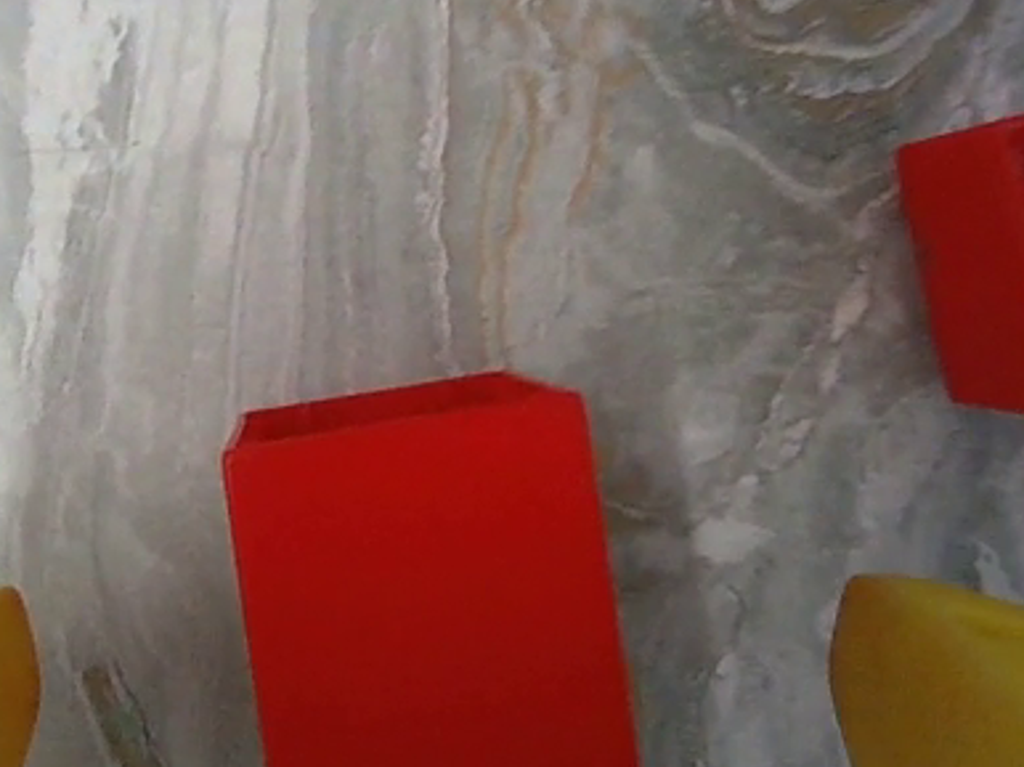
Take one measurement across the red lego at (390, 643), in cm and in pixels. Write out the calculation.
Real size ≈ 3.2 cm
Edges: (249, 665), (619, 610)
Size in pixels = √((619 − 249)² + (665 − 610)²) = 374 px
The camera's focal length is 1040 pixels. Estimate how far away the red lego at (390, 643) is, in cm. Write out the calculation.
Distance from the camera = focal length × real size ÷ size in pixels = 1040 × 3.2 ÷ 374 = 8.9 cm
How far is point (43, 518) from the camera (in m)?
0.11
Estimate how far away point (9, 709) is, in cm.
8.9
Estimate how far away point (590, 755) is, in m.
0.09
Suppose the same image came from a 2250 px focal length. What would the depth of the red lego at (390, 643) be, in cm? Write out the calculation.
Distance from the camera = focal length × real size ÷ size in pixels = 2250 × 3.2 ÷ 374 = 19.3 cm
